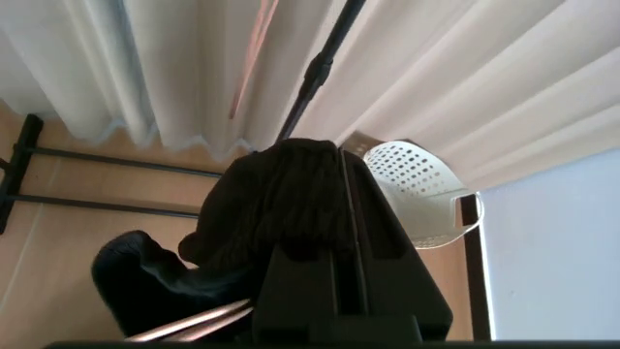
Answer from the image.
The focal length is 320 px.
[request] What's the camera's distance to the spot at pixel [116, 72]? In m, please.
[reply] 0.78 m
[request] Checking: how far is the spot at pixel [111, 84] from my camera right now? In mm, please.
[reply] 863 mm
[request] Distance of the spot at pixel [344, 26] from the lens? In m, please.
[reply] 0.37 m
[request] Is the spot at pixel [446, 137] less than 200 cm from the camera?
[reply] yes
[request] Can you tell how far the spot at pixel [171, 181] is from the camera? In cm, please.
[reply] 115 cm
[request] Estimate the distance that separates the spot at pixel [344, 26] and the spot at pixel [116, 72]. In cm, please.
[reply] 67 cm
